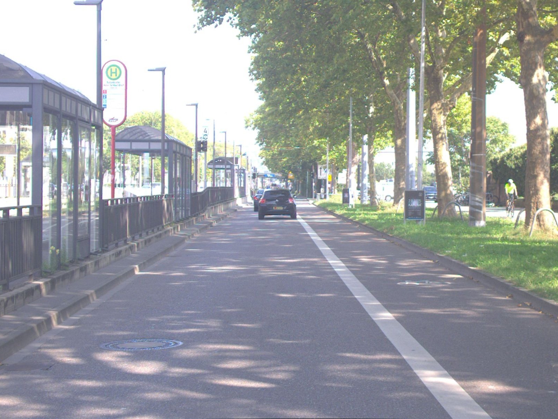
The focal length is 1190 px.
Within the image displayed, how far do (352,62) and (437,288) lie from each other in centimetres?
3211

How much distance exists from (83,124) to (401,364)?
376 inches

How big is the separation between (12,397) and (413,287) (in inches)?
364

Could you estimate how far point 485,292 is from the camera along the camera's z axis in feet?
53.4

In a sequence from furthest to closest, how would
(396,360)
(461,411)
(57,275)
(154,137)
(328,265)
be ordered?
(154,137) → (328,265) → (57,275) → (396,360) → (461,411)

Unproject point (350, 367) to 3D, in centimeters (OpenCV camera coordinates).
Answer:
(59, 130, 991)

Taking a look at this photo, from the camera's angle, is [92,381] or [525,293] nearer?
[92,381]

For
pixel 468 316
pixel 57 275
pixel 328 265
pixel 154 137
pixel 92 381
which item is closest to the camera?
pixel 92 381

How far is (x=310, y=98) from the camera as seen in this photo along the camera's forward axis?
73580 mm

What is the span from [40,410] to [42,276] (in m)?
6.86

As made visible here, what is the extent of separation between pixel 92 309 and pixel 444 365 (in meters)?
6.33

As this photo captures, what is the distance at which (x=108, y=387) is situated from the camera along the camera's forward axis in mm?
9195

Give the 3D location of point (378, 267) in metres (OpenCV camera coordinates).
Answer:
(1.79, 1.03, 21.48)

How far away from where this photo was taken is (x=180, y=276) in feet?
65.5

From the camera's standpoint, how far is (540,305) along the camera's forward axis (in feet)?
47.2

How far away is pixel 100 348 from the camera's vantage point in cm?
1146

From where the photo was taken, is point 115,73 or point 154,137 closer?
point 115,73

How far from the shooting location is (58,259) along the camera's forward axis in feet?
53.0

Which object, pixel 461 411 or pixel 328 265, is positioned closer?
pixel 461 411

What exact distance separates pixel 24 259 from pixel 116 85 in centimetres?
1132

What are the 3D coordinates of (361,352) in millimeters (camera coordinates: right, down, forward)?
(747, 1289, 10825)

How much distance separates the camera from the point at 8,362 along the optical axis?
10586 mm

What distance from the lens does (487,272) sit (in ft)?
60.1
